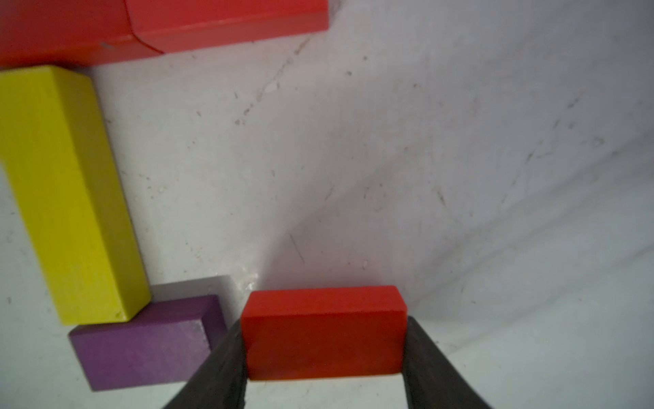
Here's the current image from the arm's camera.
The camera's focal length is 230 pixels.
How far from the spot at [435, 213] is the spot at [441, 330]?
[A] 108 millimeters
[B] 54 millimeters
B
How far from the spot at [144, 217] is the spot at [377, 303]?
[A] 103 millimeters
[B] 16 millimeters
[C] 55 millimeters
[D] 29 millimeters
A
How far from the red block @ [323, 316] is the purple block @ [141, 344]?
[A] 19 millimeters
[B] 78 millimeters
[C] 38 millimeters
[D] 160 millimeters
B
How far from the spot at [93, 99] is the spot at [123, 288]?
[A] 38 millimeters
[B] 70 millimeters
B
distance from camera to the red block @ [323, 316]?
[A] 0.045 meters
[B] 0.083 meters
B
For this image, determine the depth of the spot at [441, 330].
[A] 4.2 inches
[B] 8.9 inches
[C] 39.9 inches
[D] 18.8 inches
A
